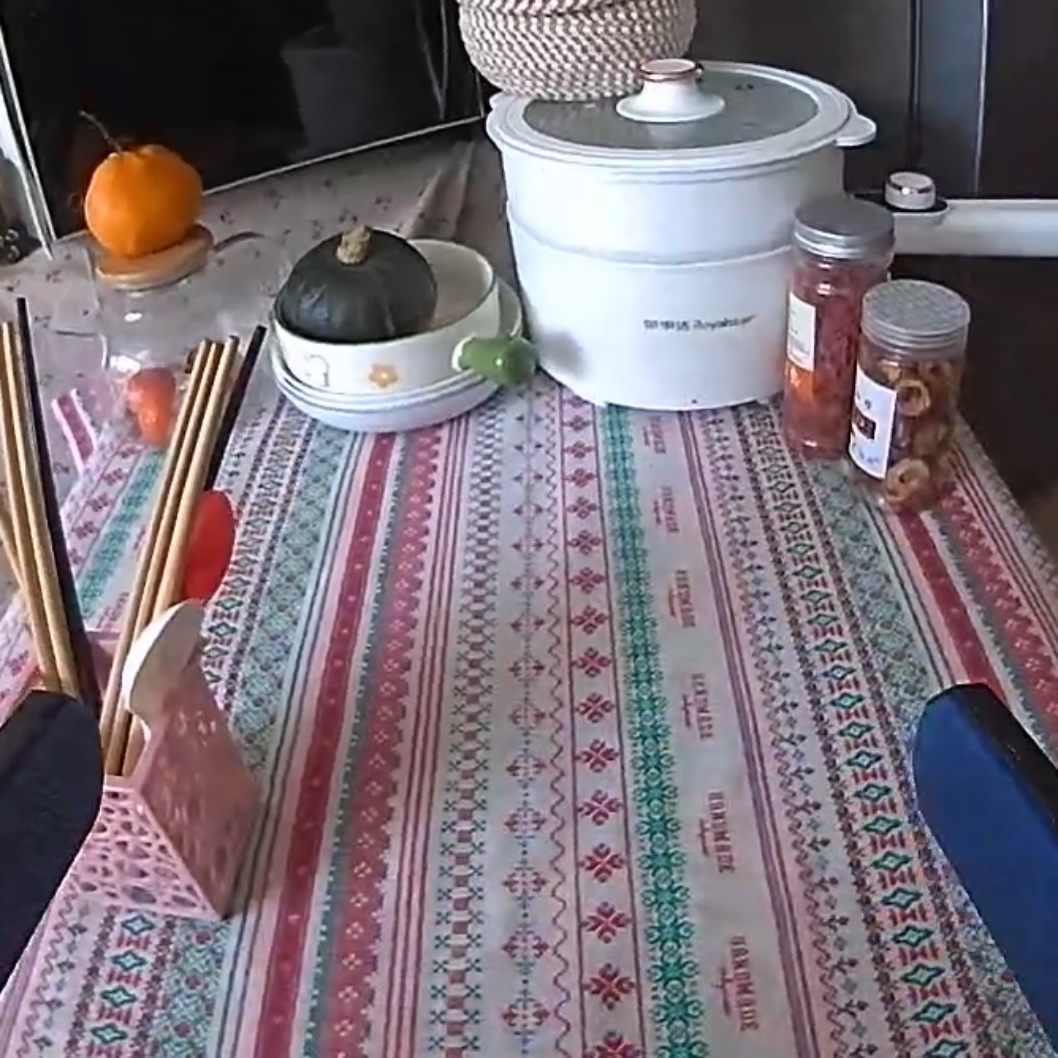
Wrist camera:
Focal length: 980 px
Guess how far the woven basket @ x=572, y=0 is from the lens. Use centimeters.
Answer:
54.7 cm.
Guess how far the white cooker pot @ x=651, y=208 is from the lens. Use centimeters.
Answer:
52.4 cm.
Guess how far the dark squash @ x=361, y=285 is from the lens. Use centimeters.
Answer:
60.1 cm.
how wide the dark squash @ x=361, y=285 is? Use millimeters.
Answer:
99 mm.
